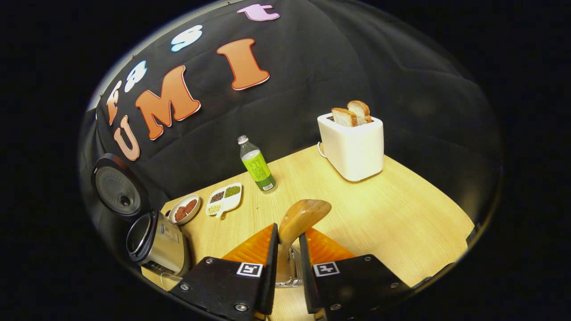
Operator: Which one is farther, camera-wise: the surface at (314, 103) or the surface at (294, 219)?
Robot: The surface at (314, 103).
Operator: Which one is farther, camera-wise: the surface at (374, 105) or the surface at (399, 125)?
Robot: The surface at (374, 105).
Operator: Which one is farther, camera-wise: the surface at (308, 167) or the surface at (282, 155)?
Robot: The surface at (282, 155).
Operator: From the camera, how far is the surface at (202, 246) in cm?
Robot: About 29.9 centimeters.
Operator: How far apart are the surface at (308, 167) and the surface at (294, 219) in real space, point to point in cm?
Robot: About 40.7 centimeters.
